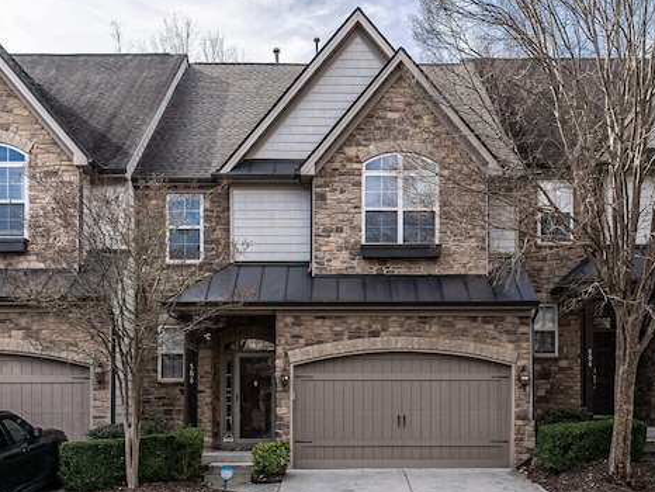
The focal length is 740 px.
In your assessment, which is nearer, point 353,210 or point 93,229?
point 93,229

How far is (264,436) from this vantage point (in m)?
16.5

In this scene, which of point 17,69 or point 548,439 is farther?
point 17,69

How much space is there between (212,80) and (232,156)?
5.50 metres

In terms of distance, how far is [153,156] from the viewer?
1687 centimetres

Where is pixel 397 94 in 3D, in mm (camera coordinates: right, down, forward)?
(1418, -3077, 15003)

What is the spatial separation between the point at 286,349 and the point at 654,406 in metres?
8.06

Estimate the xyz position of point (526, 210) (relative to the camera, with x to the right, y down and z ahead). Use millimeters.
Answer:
(3395, -611, 12535)

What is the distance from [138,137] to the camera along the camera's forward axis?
17000 mm

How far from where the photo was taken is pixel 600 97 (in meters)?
12.3

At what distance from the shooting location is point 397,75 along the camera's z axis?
1488 centimetres

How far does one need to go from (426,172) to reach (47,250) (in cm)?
730

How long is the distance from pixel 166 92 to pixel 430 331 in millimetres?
9531

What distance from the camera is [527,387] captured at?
14.0 metres

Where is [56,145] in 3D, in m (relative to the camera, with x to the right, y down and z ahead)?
(-5.53, -2.05, 15.12)

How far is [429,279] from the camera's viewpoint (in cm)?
1464

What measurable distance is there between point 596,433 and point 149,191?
8.87 meters

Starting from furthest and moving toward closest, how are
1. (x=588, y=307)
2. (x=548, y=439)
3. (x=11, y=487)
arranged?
(x=588, y=307), (x=548, y=439), (x=11, y=487)

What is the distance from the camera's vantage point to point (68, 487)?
1189cm

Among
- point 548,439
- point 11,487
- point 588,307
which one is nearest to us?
point 11,487

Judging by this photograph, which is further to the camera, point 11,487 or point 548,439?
point 548,439

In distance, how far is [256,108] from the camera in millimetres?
18874

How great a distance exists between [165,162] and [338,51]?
460cm
